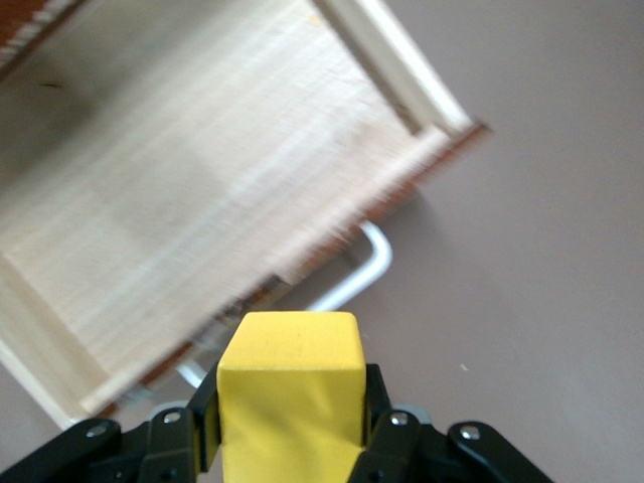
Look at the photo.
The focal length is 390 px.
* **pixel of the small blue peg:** no small blue peg in this image
* **the yellow block located at x=291, y=391 → the point at x=7, y=202 length:** 0.29 m
* **the point at x=180, y=281 depth (from camera):** 0.29 m
